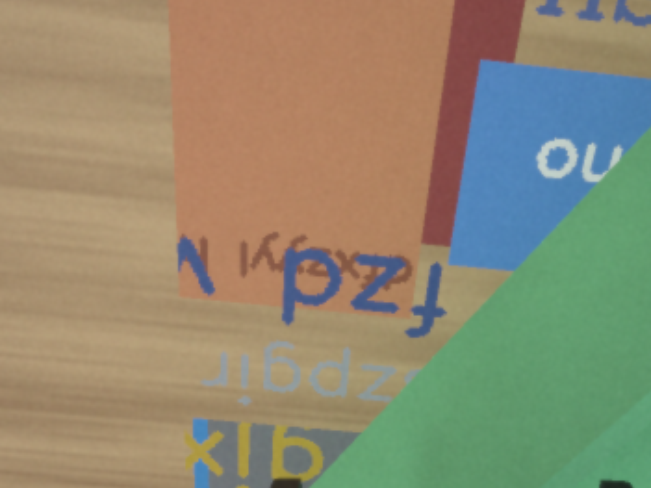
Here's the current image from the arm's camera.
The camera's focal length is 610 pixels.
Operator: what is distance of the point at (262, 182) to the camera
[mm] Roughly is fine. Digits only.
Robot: 164
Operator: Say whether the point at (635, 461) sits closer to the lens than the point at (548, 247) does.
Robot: no
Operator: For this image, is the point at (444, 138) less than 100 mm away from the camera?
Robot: no
